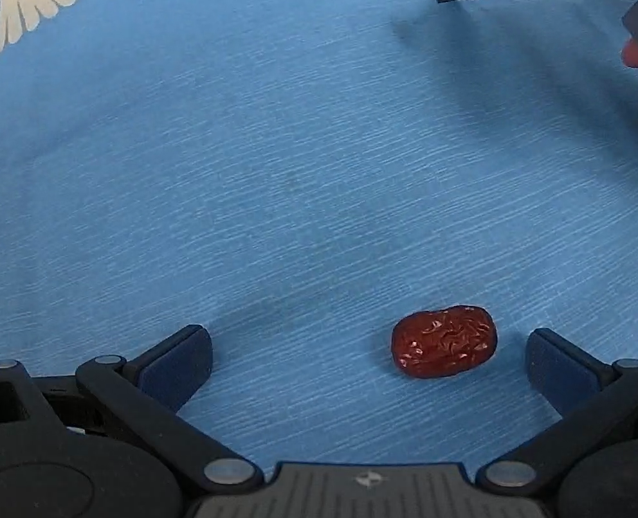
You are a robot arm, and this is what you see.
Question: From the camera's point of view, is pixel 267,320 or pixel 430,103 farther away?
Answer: Pixel 430,103.

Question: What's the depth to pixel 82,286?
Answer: 16.0 centimetres.

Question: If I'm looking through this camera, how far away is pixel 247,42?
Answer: 20.9 centimetres.

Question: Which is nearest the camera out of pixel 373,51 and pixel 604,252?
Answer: Pixel 604,252.

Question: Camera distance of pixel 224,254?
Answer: 16.1 centimetres.

